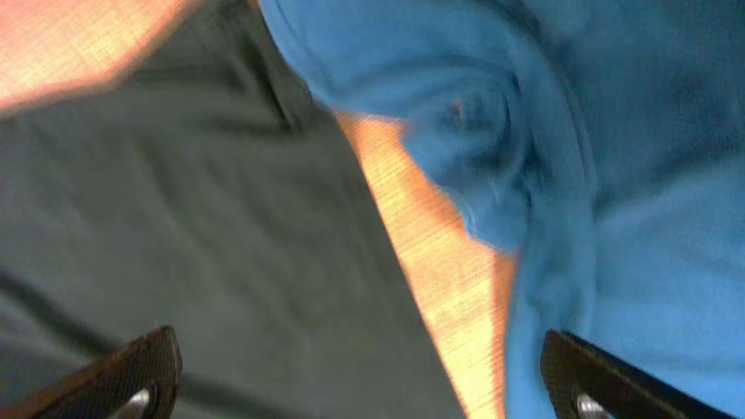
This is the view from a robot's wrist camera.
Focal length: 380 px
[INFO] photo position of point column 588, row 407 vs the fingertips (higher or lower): lower
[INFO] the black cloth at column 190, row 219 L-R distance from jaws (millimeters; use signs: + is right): -134
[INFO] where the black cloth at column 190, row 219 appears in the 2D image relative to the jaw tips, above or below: above
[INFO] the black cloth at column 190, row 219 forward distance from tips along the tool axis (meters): 0.178
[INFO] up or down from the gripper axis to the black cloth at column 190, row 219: down
